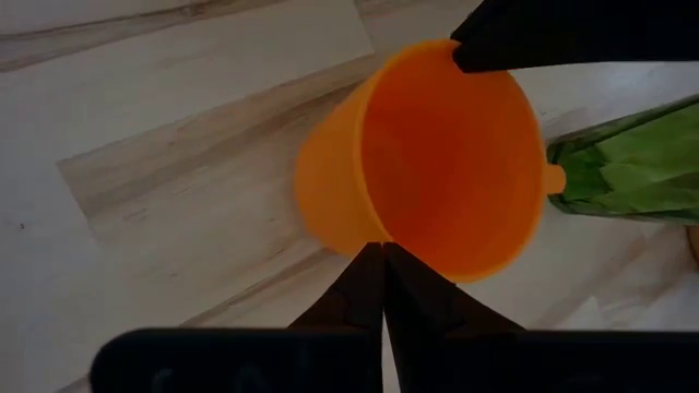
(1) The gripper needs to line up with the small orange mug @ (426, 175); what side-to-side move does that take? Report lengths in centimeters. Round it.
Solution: 3 cm right.
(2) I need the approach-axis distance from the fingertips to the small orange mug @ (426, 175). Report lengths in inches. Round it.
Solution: 3 in more.
